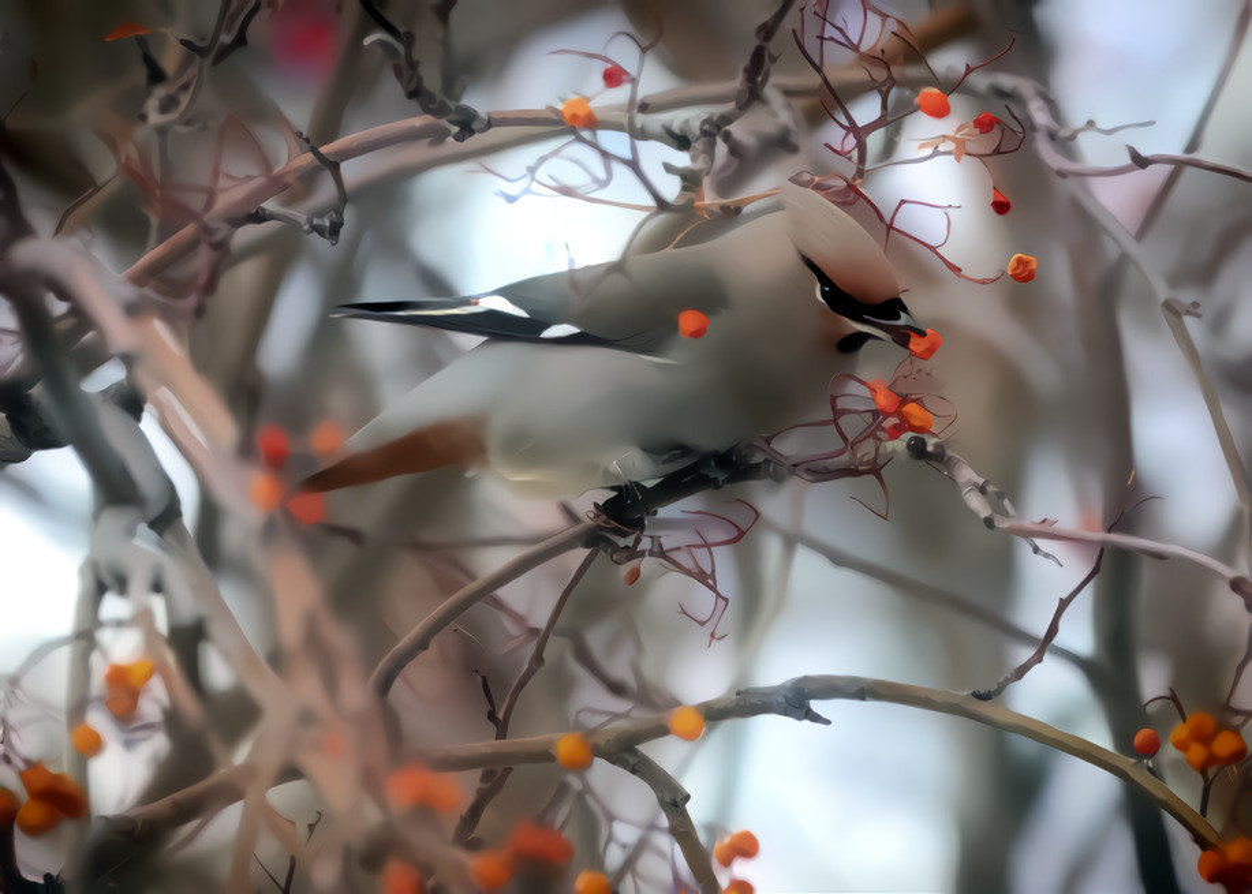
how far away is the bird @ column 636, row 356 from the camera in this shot 32.0cm
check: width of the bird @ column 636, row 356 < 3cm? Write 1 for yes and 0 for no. 0
